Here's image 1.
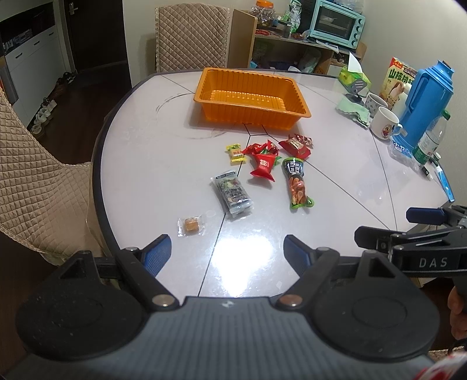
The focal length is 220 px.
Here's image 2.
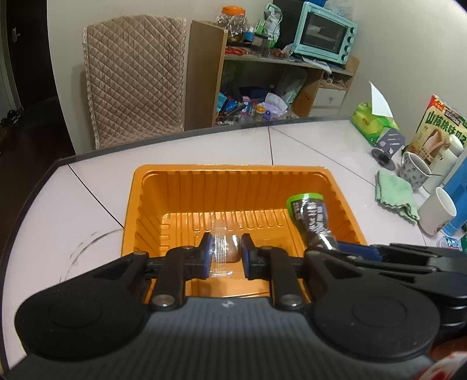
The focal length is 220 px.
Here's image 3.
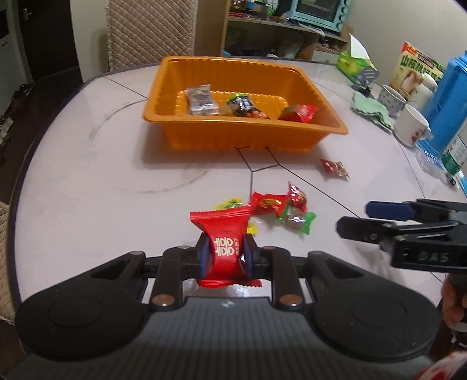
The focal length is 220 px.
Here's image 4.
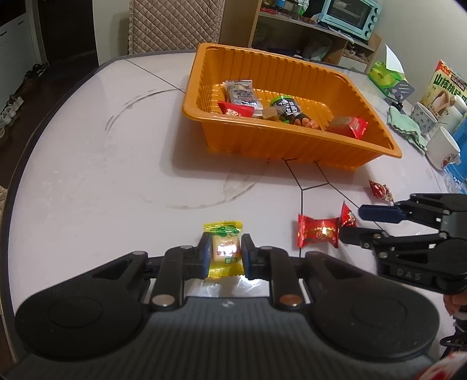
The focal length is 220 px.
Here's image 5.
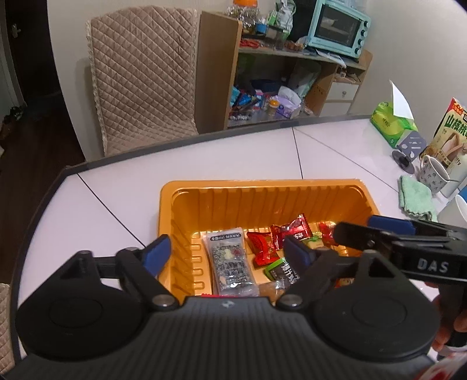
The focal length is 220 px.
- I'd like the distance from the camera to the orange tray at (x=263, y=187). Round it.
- The depth is 25 cm.
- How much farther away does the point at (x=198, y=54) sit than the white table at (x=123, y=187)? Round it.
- About 69 cm.
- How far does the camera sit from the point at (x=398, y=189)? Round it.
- That's 38 cm.
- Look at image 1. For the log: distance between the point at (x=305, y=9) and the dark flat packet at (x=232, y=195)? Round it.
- I'd say 144 cm.
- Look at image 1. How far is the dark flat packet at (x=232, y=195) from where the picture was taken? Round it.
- I'd say 37 cm.
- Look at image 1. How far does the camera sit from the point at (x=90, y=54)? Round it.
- 217 cm, roughly.
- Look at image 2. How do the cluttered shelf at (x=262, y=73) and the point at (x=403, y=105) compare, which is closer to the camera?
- It looks like the point at (x=403, y=105) is nearer.
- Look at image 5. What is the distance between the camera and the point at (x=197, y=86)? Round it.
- Depth: 113 cm.
